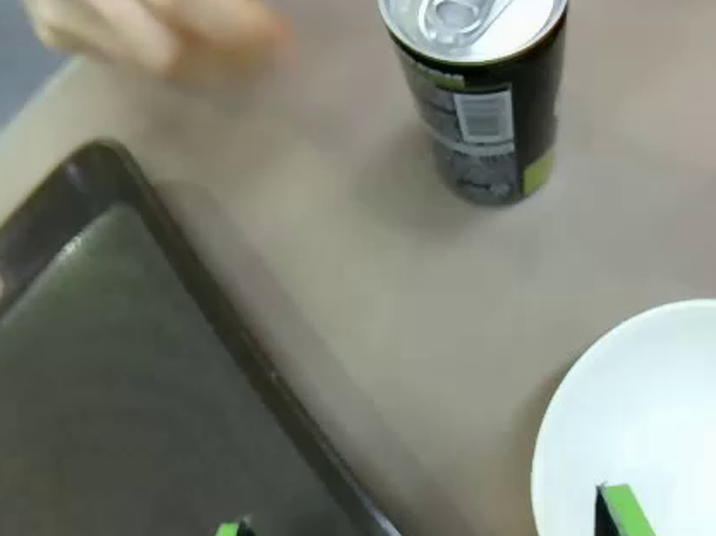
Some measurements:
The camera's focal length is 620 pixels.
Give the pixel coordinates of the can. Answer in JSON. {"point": [474, 50]}
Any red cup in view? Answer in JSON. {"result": false}
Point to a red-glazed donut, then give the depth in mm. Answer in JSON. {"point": null, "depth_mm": null}
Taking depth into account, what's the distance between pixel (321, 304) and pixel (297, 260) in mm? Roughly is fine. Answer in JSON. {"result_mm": 23}
